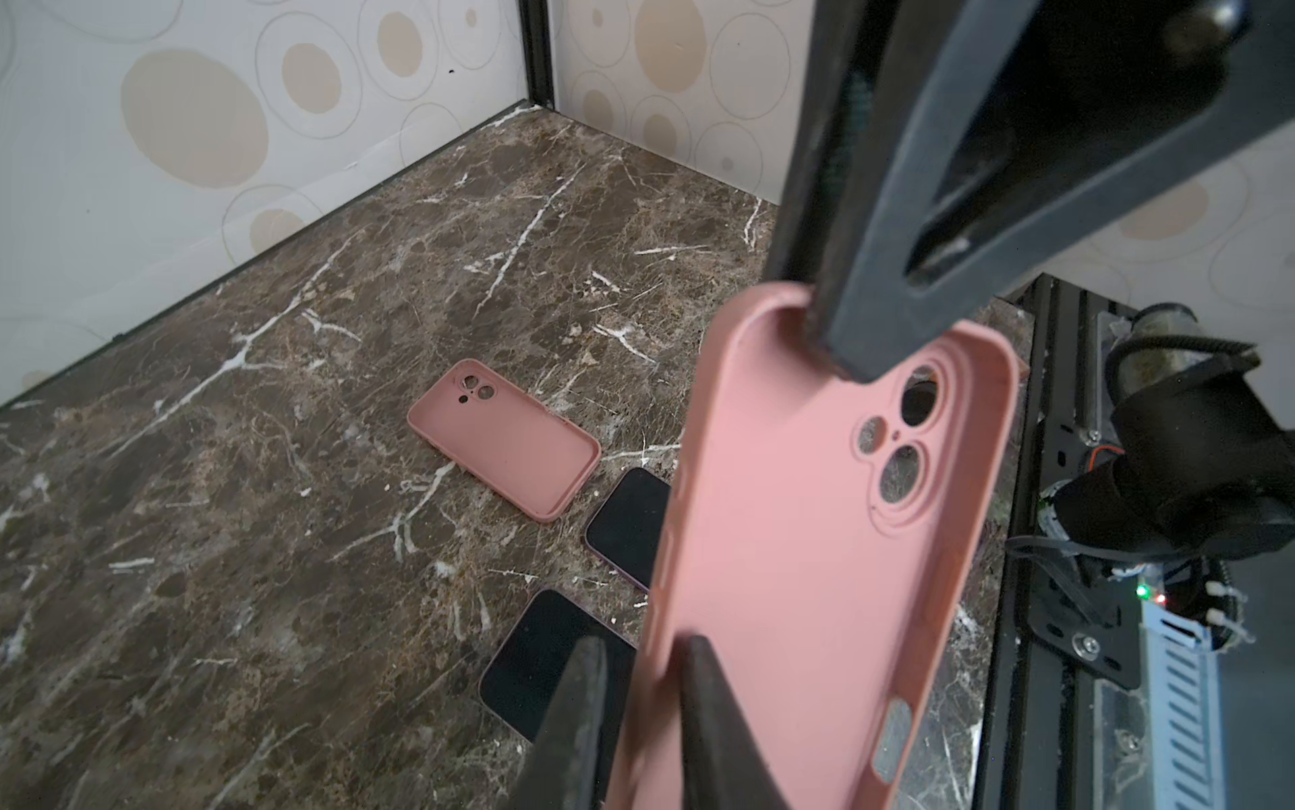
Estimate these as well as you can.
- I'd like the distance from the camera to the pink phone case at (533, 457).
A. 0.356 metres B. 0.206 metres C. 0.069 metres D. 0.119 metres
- A.
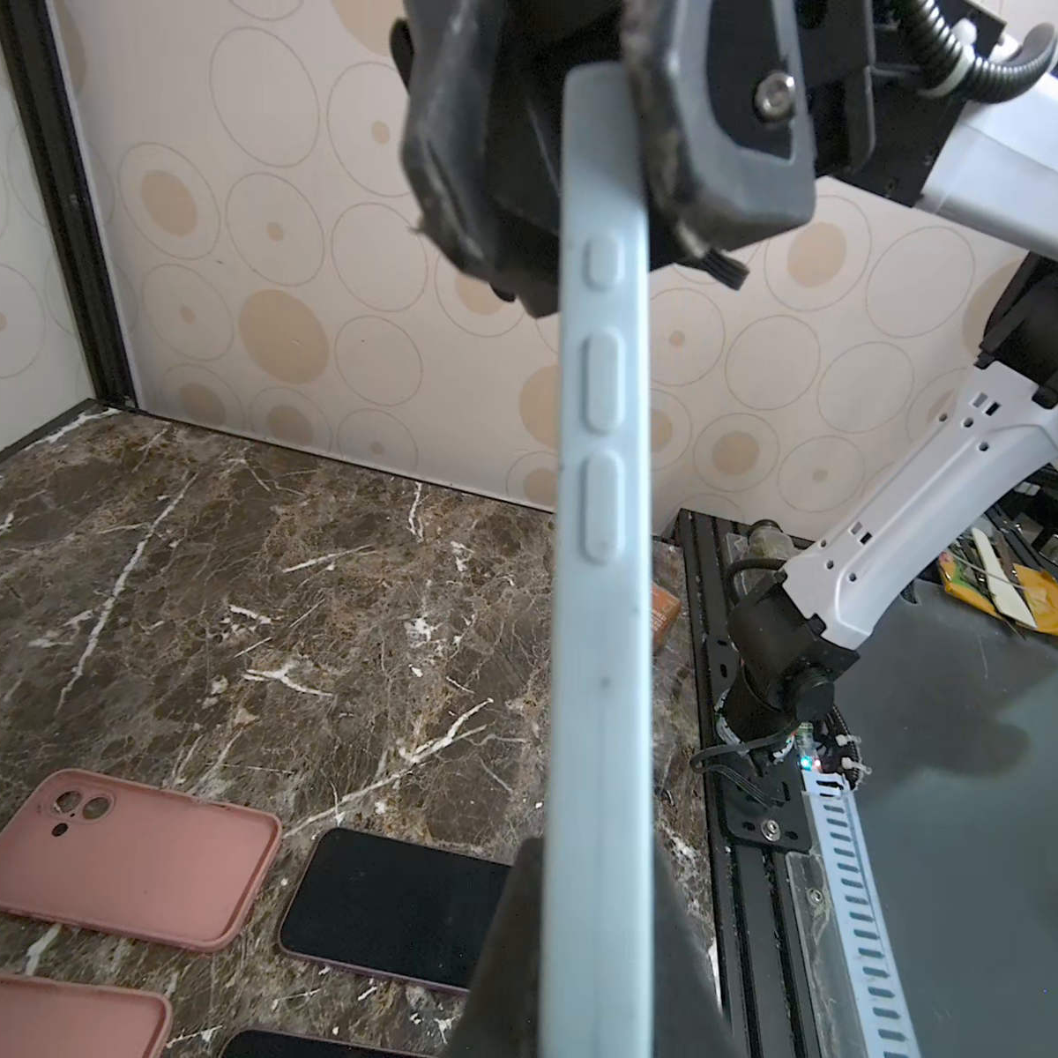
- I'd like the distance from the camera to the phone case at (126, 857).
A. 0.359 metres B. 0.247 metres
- A.
